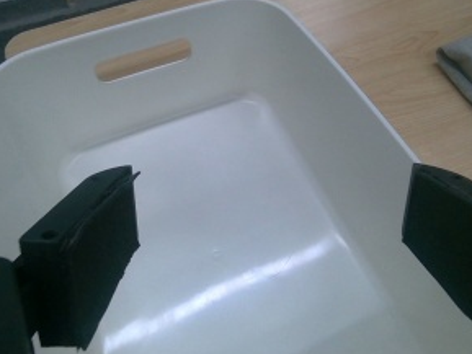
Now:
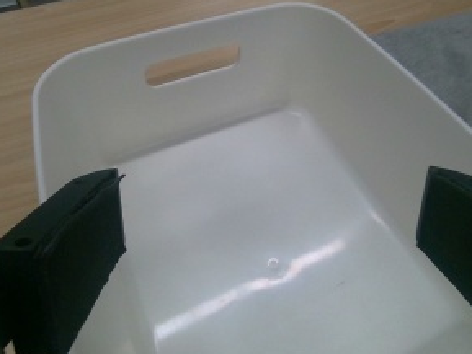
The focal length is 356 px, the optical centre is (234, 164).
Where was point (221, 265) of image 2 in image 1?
[343, 278]
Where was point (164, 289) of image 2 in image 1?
[291, 301]
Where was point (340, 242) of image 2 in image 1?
hidden
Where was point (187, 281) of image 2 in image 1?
[312, 294]
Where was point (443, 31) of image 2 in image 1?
out of view
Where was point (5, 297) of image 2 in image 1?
on the gripper
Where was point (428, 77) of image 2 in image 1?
out of view
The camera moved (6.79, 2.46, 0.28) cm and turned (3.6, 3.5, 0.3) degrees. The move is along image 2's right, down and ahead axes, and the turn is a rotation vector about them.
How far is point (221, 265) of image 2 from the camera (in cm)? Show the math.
In image 1: (343, 278)
Lens distortion: small
Without the rotation = (343, 278) rotated by (-3.6, -3.5, -0.3) degrees = (322, 301)
Parallax in x = 322 − 221 = 101 px
Pixels from centre = 322 − 234 = 88 px
Depth = (focal length × move right − pixels from centre × move ahead) / parallax = (356 × 6.79 − 88 × 0.28) / 101 = (2417.24 − 24.64) / 101 = 2392.6 / 101 = 23.7 cm
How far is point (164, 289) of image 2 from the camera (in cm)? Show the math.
In image 1: (291, 301)
Lens distortion: small
Without the rotation = (291, 301) rotated by (-3.6, -3.5, -0.3) degrees = (271, 326)
Parallax in x = 271 − 164 = 107 px
Pixels from centre = 271 − 234 = 37 px
Depth = (focal length × move right − pixels from centre × move ahead) / parallax = (356 × 6.79 − 37 × 0.28) / 107 = (2417.24 − 10.36) / 107 = 2406.88 / 107 = 22.5 cm
